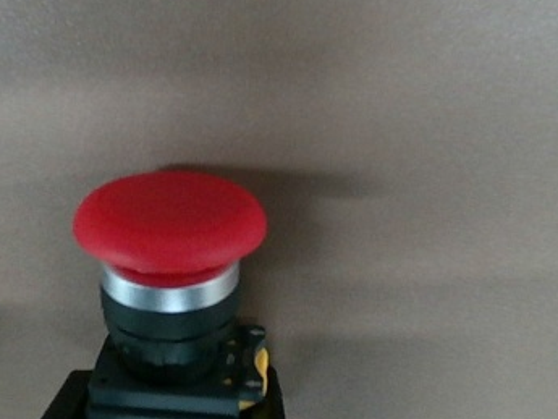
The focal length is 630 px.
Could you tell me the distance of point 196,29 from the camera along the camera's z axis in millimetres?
134

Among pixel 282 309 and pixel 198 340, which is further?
pixel 282 309

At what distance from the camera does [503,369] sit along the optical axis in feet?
0.533

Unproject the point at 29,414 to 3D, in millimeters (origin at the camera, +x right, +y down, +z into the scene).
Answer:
(-72, 60, 178)

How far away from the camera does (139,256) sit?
4.73 inches

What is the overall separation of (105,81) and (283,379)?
0.089 meters

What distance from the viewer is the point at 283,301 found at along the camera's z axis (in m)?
0.159

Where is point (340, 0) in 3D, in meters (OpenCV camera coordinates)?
(0.013, -0.044, 0.131)

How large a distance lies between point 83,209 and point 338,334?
0.072m

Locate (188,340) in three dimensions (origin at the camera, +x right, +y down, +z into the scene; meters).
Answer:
(-0.019, 0.027, 0.130)

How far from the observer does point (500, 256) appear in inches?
5.94

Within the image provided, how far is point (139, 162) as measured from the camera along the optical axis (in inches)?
5.77

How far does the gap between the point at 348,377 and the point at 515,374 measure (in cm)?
4.0

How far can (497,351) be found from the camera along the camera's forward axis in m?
0.161

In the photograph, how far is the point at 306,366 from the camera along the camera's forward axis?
0.543ft

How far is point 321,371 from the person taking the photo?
16.6cm

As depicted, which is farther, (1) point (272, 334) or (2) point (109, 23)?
(1) point (272, 334)

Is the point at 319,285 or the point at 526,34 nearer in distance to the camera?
the point at 526,34

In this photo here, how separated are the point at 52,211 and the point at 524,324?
0.118 meters

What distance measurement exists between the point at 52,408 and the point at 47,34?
8.4 centimetres
